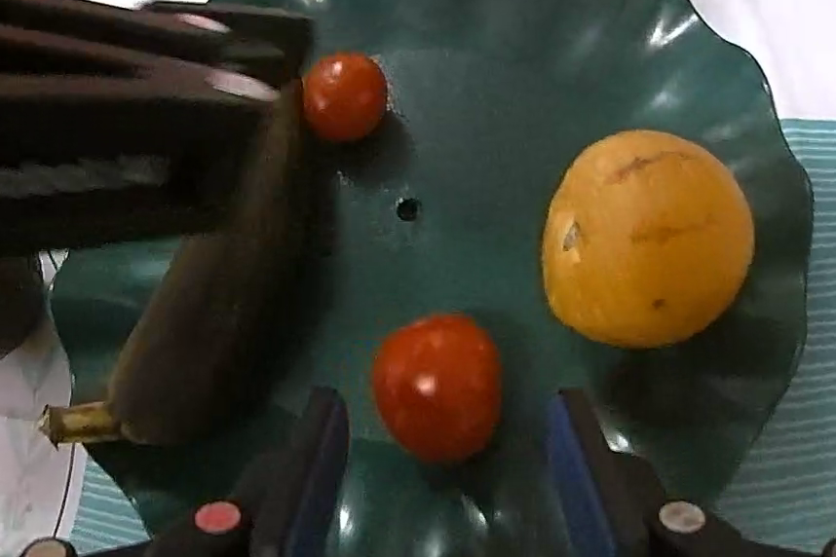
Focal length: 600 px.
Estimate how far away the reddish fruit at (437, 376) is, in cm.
14.7
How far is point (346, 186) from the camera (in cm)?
18.8
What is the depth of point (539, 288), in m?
0.166
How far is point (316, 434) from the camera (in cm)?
9.9
